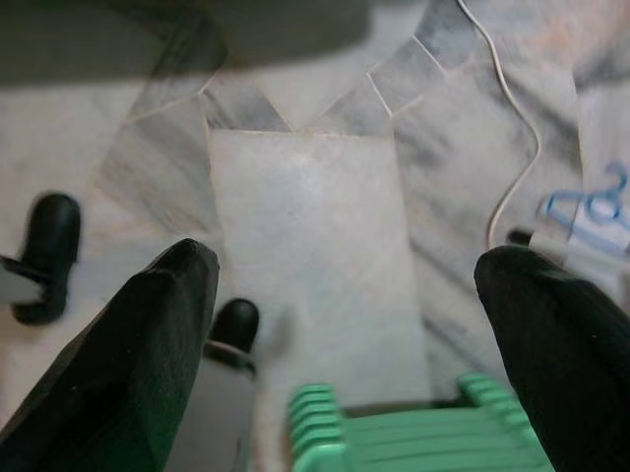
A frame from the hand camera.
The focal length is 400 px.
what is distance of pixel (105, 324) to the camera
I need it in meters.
0.064 m from the camera.

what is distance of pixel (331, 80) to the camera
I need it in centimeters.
64.0 cm, roughly.

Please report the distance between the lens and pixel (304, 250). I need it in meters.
I'd estimate 0.647 m.

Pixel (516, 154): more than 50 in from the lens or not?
no

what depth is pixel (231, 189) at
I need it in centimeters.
It's roughly 63.0 cm from the lens.

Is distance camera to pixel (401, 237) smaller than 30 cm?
no

